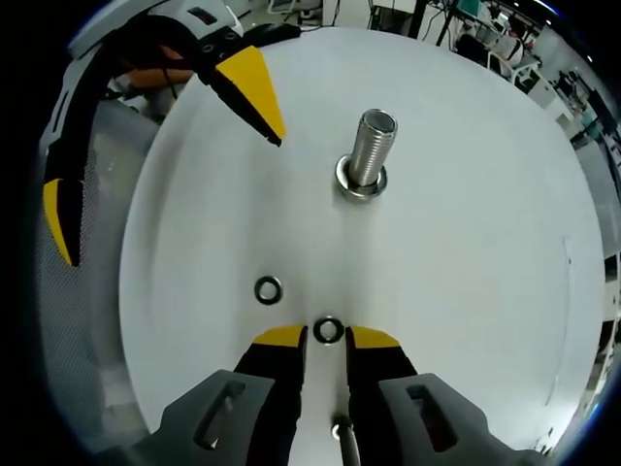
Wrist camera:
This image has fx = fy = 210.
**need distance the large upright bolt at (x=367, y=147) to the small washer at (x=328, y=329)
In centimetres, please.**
around 11.0 cm

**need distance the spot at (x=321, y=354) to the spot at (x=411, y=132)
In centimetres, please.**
around 20.1 cm

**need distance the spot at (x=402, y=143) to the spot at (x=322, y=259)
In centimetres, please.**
around 12.5 cm

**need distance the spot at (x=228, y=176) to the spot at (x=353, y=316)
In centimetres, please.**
around 14.2 cm

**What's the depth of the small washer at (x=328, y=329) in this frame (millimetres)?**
around 122 mm

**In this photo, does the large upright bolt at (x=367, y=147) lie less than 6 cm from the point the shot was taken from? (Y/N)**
N

